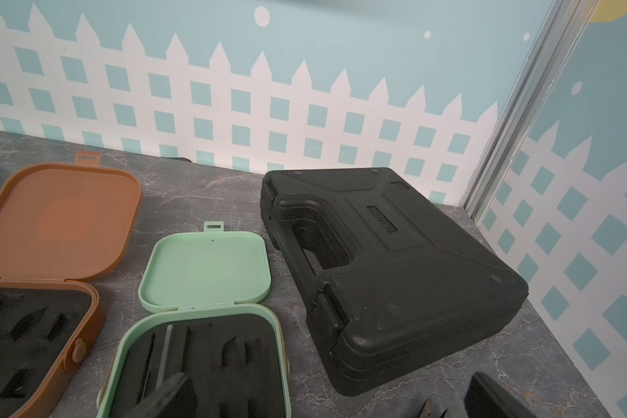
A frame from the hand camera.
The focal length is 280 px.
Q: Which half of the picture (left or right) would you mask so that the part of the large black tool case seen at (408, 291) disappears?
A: right
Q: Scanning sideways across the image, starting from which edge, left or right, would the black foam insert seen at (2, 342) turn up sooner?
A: left
